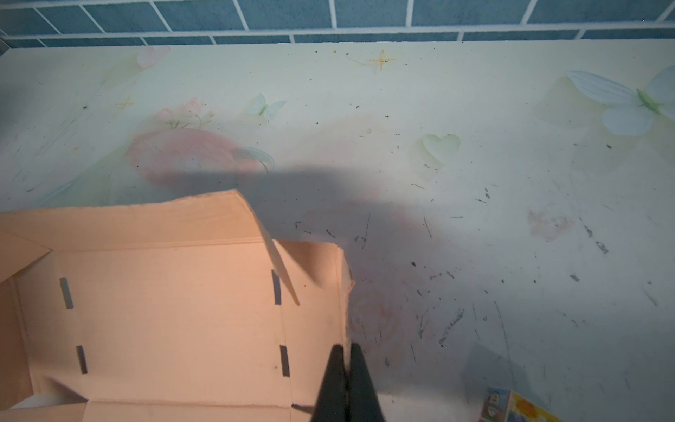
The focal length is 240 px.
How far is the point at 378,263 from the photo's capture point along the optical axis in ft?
0.608

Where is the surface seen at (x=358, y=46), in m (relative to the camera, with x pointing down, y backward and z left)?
(-0.208, -0.303, -0.019)

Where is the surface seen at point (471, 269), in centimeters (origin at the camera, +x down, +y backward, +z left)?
(3.4, -17.6, -9.4)

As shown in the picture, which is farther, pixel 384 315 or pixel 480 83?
pixel 480 83

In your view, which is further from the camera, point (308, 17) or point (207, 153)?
point (308, 17)

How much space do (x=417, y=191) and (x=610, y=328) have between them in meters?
0.149

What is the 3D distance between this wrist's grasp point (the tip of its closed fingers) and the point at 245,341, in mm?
87

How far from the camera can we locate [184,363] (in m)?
0.155

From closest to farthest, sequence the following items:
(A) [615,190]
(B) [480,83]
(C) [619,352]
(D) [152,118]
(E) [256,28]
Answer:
(C) [619,352]
(A) [615,190]
(B) [480,83]
(D) [152,118]
(E) [256,28]

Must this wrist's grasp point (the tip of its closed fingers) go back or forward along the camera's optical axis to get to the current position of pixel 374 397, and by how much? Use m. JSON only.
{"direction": "back", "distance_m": 0.026}

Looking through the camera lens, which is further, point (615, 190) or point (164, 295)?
point (615, 190)

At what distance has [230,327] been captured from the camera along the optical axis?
0.153m

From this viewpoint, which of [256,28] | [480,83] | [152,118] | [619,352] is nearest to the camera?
[619,352]

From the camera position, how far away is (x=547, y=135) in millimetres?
217

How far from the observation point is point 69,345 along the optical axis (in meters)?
0.158

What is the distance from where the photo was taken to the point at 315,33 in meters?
0.318

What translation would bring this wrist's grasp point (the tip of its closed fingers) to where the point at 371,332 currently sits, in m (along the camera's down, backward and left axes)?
(0.022, -0.071, -0.020)

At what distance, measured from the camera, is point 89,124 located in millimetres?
302

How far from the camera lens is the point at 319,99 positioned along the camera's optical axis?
27.1 centimetres

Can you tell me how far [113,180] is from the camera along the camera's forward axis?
256 millimetres

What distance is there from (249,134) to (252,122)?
0.016m

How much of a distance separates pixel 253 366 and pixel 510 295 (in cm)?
17.7

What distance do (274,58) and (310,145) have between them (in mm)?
157

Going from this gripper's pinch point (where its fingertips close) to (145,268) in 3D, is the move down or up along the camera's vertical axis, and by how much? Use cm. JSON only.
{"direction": "up", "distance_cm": 2.2}

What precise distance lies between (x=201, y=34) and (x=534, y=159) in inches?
17.89

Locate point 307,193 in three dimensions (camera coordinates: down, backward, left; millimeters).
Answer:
(-23, -220, 33)

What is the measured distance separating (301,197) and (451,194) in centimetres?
13.1
